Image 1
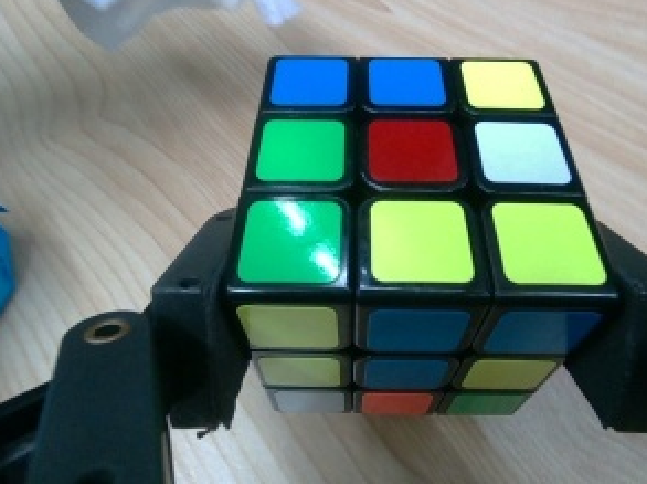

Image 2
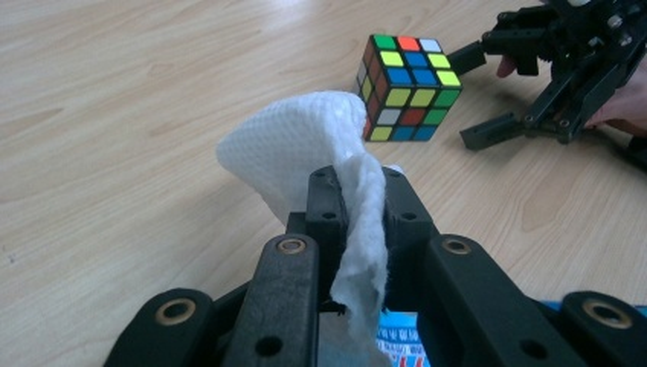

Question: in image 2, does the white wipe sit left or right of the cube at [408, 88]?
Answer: Left

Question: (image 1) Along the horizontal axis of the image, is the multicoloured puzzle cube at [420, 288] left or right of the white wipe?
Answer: Right

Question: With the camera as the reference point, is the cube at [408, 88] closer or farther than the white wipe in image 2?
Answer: Farther

